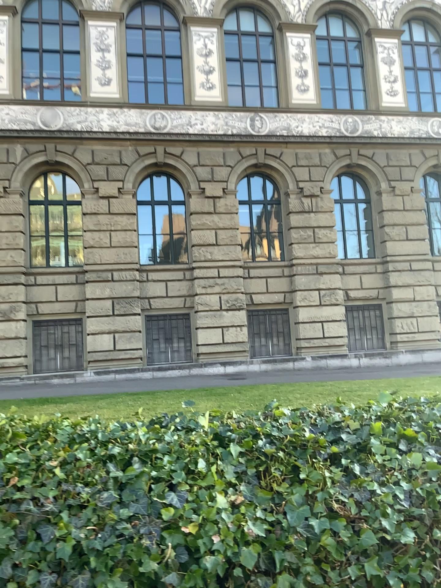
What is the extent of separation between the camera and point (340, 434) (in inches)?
75.6

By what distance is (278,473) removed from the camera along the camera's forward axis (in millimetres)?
1669

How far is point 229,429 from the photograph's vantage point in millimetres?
1955

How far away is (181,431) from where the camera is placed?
193cm

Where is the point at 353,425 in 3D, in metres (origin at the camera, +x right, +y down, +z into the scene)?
(0.55, 0.56, 1.98)

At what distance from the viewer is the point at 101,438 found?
179cm

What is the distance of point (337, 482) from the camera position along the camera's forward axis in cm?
163

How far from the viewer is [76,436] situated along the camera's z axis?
71.2 inches

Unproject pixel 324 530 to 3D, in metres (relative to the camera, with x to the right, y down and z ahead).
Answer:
(0.32, 0.74, 1.48)

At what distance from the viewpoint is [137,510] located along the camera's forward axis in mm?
1444

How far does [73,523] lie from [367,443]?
1076 millimetres

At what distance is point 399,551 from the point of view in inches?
57.4

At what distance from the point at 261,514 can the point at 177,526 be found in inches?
10.2

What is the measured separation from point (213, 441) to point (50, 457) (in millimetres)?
588

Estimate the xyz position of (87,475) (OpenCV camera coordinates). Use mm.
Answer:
(-426, 605, 1568)
